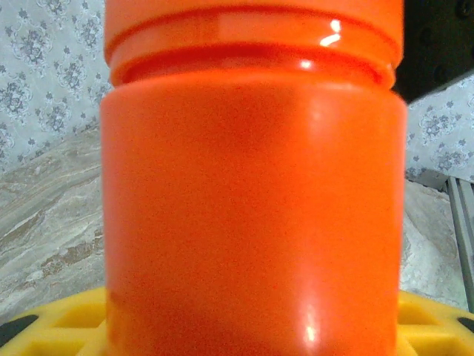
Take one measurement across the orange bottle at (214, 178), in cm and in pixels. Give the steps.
True span: about 5.5 cm
Endpoints: (103, 178), (402, 178)
Apparent span = 402 - 103 = 299 px
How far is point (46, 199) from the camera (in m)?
0.436
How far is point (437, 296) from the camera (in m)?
0.395
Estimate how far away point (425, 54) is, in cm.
11.0
